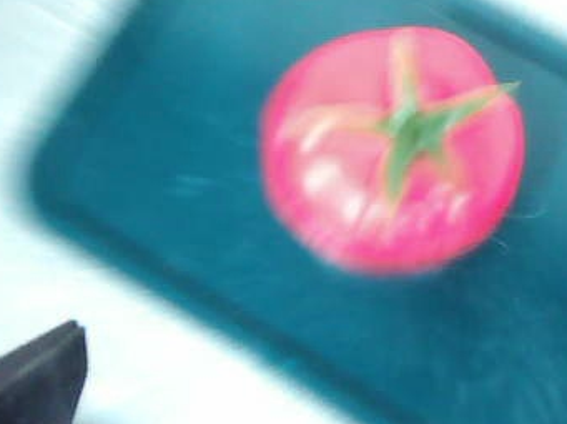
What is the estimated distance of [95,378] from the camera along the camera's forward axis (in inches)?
11.01

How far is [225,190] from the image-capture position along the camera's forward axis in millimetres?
278

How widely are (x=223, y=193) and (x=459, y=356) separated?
4.02 inches

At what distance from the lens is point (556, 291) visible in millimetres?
257

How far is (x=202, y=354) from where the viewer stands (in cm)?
27.5

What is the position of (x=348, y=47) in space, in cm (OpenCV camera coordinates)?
(1.8, -4.7, 21.1)

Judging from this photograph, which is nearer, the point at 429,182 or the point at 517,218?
the point at 429,182

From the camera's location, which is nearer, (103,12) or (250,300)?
(250,300)

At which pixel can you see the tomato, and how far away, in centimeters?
(393, 150), 20.4 centimeters

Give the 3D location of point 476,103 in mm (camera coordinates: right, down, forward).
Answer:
(53, -30, 202)

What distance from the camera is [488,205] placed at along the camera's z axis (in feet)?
0.683

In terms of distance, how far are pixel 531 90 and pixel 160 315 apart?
0.518 ft

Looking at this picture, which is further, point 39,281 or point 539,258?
point 39,281

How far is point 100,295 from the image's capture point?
28.3cm

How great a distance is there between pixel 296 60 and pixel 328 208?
9.2 centimetres

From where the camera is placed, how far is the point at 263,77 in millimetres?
282

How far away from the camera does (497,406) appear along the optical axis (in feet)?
0.835

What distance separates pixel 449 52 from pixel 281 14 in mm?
96
